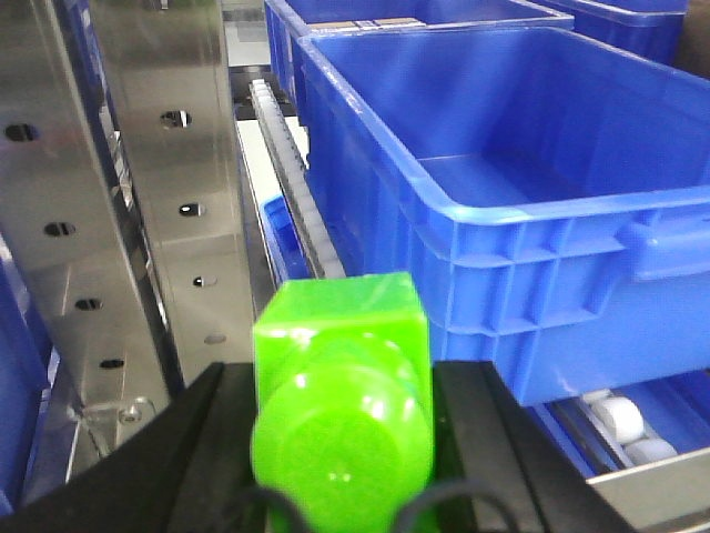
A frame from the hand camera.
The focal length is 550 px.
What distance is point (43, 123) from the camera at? about 246mm
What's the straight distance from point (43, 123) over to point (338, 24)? about 911mm
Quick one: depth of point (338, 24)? about 1070mm
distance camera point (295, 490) about 84mm
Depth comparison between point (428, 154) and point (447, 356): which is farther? point (428, 154)
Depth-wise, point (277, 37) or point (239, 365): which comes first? point (239, 365)
